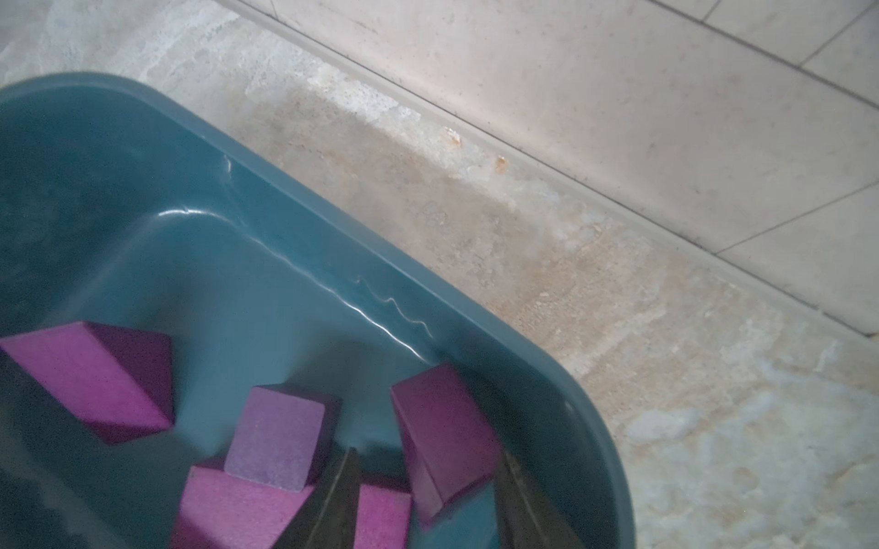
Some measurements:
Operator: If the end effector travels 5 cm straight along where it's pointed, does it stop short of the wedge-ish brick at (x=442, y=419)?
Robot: nope
